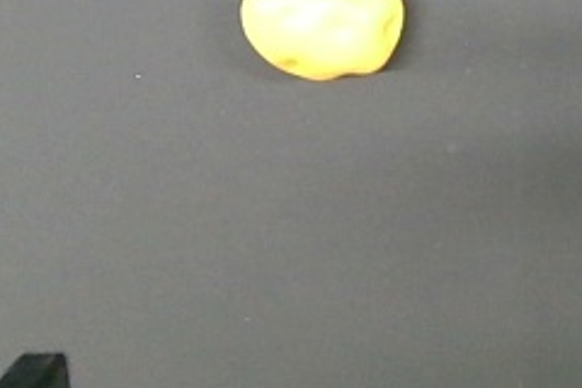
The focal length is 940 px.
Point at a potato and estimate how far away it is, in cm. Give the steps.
Location: (323, 18)
Edge pixels: (241, 21), (403, 21)
Apparent size = 403 - 241 = 162 px
Real size ~ 9.4 cm
Depth = focal length * real size / apparent size = 940 * 9.4 / 162 = 54.5 cm
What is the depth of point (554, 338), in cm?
64.2
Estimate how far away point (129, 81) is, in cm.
59.5
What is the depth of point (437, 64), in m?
0.59
